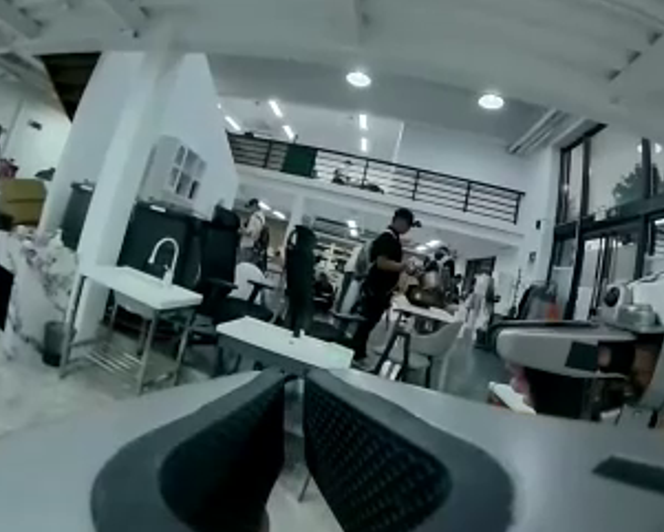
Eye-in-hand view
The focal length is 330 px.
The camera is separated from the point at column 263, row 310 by 257.7 centimeters.
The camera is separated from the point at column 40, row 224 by 247.2 centimeters.
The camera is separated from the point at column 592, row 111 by 196.1 centimeters.
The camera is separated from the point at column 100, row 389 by 196.3 centimeters.
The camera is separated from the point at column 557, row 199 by 651.2 centimeters.
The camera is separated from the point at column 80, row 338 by 218.1 centimeters.
